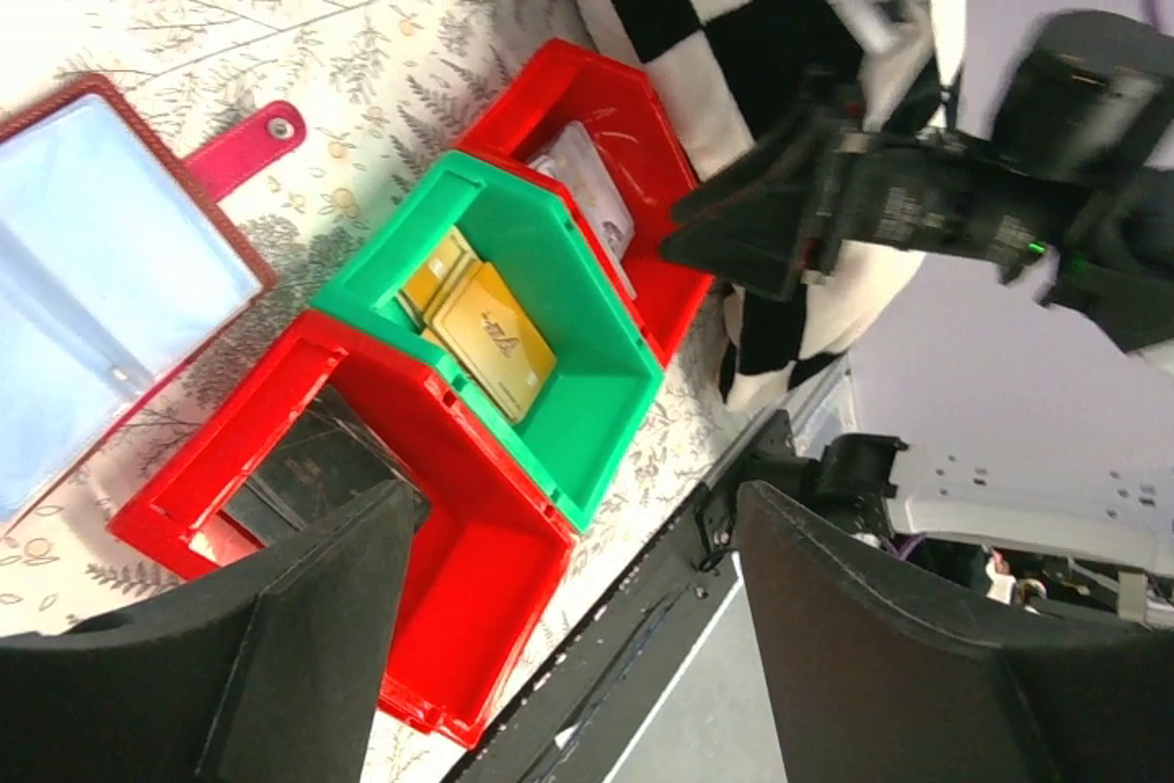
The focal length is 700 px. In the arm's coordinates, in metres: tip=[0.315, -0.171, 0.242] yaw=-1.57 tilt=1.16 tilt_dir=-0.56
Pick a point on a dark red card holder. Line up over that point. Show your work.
Dark red card holder: pixel (264, 137)
Spot straight below the gripper: (198, 450)
Error right in the picture ≈ 0.035 m
Error up in the picture ≈ 0.140 m
Picture right, in the arm's axes = (cos(yaw), sin(yaw)) = (cos(-1.57), sin(-1.57)) = (0.001, -1.000)
Picture up, in the arm's axes = (-sin(yaw), cos(yaw)) = (1.000, 0.001)
Move = error right · picture right + error up · picture up = 0.035 · (0.001, -1.000) + 0.140 · (1.000, 0.001) = (0.140, -0.035) m
Target = tip + move = (0.315, -0.171) + (0.140, -0.035) = (0.455, -0.206) m
Length of the move = √(0.140² + (-0.035)²) = 0.144 m
Lined up before moving (within 0.02 m)? 0.144 ≥ 0.02, so no
